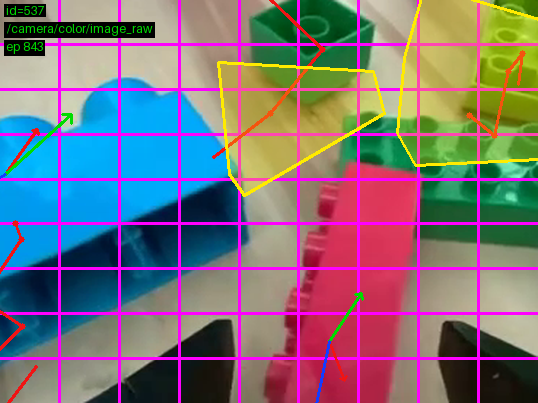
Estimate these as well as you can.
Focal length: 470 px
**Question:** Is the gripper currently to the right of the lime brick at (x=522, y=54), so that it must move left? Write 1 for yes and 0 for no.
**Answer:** 0

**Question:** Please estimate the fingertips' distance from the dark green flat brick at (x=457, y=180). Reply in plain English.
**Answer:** The gap is 5.9 cm.

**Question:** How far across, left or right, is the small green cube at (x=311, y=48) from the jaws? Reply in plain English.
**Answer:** Roughly 0.6 cm left for the small green cube at (x=311, y=48).

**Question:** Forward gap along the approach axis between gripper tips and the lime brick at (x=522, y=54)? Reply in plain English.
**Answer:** Around 8.4 cm to go.

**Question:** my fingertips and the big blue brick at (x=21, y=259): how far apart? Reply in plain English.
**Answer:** 7.4 cm in a straight line.

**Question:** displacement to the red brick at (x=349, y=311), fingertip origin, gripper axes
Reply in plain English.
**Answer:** That's 0.0 cm right, 1.2 cm up and 0.8 cm back.

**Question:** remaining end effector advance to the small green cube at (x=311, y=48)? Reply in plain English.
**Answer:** That'd be 8.6 cm.

